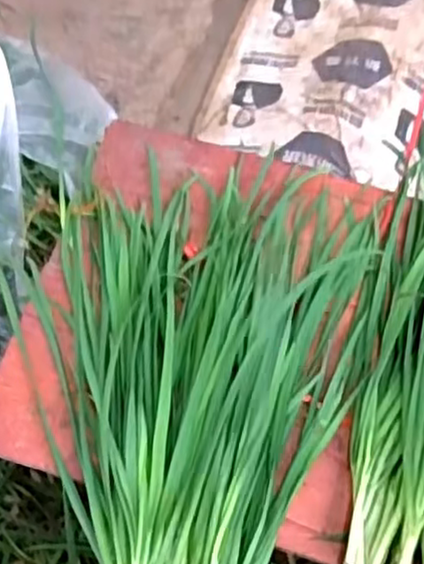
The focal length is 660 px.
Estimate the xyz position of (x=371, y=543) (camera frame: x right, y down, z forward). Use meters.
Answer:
(0.124, 0.203, 0.498)

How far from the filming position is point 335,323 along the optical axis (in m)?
0.619

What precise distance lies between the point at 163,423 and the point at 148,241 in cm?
19.0

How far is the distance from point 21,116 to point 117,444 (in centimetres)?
38.1

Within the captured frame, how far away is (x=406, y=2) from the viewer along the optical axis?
129.7 cm

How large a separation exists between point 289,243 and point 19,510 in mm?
414

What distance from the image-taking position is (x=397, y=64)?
119.5 centimetres

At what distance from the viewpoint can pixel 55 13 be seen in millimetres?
1302

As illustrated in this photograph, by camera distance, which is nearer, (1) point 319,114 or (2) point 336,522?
(2) point 336,522

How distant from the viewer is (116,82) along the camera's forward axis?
49.39 inches

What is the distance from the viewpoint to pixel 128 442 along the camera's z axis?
50.1 centimetres

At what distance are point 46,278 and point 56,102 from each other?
0.709 ft

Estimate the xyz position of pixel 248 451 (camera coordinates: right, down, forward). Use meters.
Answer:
(0.030, 0.137, 0.523)

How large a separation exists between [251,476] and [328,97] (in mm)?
775

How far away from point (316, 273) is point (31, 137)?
32.2cm

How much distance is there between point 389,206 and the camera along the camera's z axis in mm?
693

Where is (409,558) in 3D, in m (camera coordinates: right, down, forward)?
(0.146, 0.203, 0.472)

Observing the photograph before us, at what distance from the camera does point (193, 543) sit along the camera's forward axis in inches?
18.45

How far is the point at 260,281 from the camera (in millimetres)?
621
